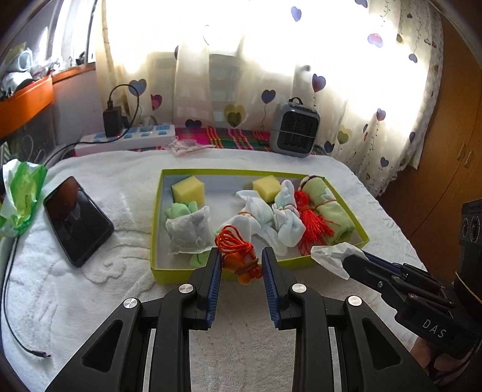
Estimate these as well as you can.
What's the grey pouch located at (189, 230)'s width? (in centimetres) Reply in plain English.
I'd say 4.3 centimeters.

what is distance of the grey pouch located at (189, 230) to the camera
(in centimetres) Reply in plain English.
17.8 centimeters or so.

What's the depth of the shallow green tray located at (156, 241) in this frame? (in centimetres) Reply in plain English.
It's roughly 17.4 centimeters from the lens.

